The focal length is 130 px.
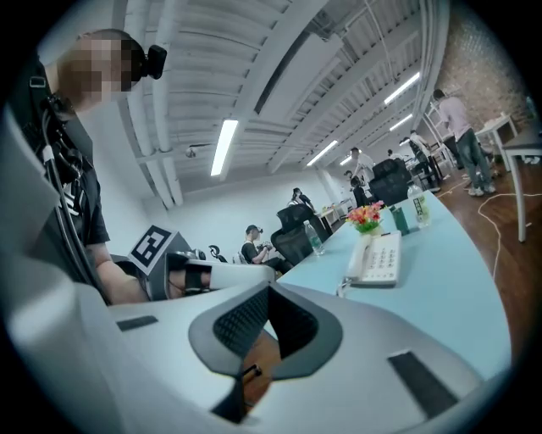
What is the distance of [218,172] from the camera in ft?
7.261

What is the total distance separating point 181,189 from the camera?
8.621 feet

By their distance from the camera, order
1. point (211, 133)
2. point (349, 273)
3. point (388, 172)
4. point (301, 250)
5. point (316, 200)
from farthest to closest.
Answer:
1. point (316, 200)
2. point (211, 133)
3. point (388, 172)
4. point (301, 250)
5. point (349, 273)

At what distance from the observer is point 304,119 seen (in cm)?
256.9

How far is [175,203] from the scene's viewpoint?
98.49 inches

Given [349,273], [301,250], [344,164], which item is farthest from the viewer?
[344,164]

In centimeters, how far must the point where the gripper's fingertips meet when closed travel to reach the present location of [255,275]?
1.7

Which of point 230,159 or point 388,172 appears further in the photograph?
point 230,159

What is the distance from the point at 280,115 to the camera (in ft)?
6.156

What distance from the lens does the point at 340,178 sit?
16.724 feet

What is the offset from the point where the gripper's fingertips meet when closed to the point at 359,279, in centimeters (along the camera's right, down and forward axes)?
(26.5, 13.3, 20.3)

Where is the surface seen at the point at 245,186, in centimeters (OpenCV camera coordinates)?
(-71.5, -80.9, 340.8)

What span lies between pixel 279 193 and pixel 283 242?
3.104 m

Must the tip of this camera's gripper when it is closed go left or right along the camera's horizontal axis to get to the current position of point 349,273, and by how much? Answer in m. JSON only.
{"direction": "right", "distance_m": 0.247}

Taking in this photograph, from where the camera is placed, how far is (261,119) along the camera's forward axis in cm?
220.9

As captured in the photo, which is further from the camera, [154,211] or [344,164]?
[344,164]

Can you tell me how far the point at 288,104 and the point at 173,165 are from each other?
79.09 inches

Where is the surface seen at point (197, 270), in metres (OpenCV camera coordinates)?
(-0.080, 0.060, 0.122)

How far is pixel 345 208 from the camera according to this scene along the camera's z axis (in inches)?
166.85

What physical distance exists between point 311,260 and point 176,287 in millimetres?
729

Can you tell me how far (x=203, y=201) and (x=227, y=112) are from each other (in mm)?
1955

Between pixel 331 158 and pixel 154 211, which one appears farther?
pixel 331 158

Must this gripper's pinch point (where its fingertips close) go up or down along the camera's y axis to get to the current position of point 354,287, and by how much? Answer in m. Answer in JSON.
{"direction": "down", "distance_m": 0.167}

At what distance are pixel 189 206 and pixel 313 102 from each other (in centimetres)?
360.1

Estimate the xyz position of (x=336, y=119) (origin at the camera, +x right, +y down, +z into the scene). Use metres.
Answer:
(1.907, -2.827, 2.990)

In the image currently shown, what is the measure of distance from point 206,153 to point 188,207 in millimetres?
1248

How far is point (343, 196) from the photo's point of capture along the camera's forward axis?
16.422 feet
